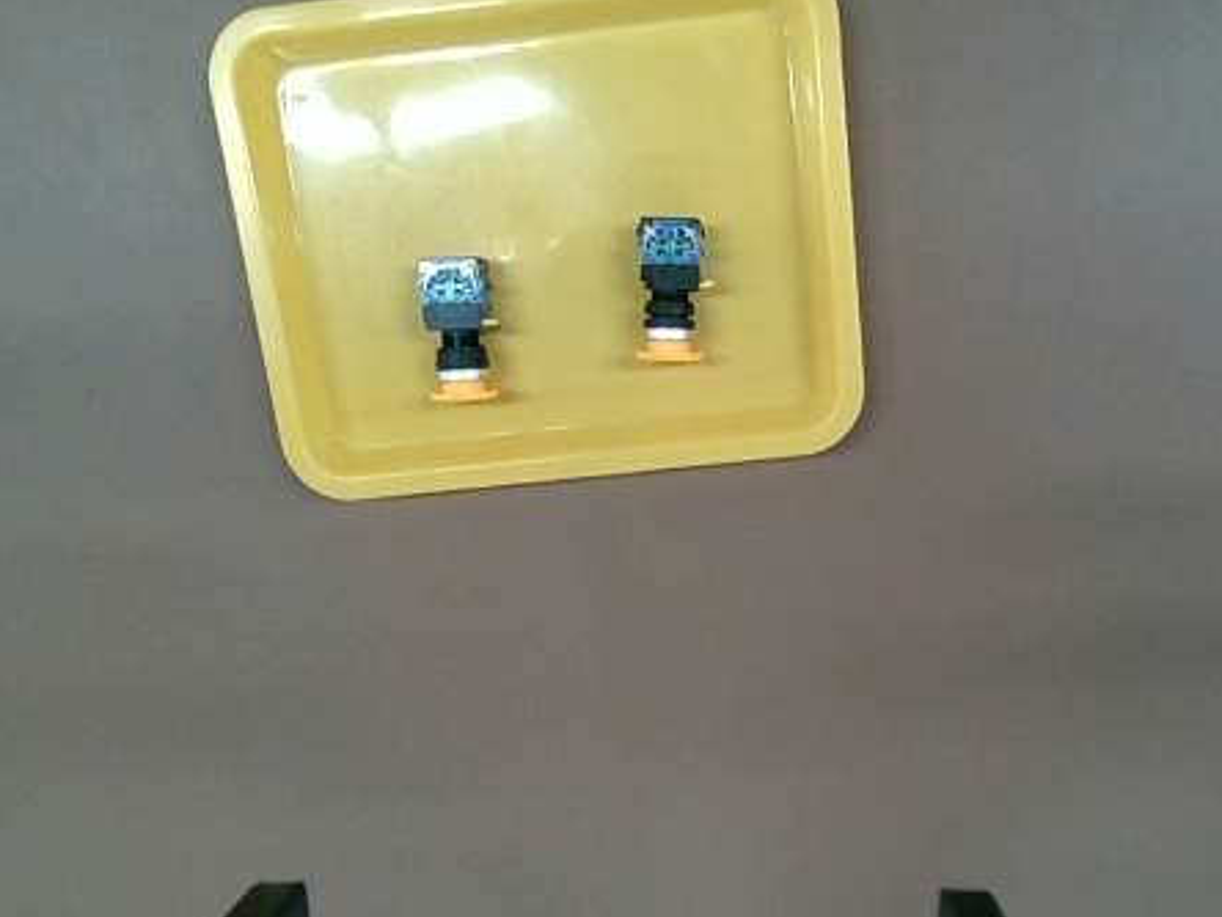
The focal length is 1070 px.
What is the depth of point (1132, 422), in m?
0.622
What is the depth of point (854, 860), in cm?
69.8
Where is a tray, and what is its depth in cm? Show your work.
Pixel: (507, 119)
Edge pixels: (245, 263), (850, 193)
Size in the image = sqrt((850 - 245)^2 + (263 - 193)^2) = 609 px
Physical size: about 33.3 cm
Depth = focal length * physical size / size in the image = 1070 * 33.3 / 609 = 58.5 cm
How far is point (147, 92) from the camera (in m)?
0.590
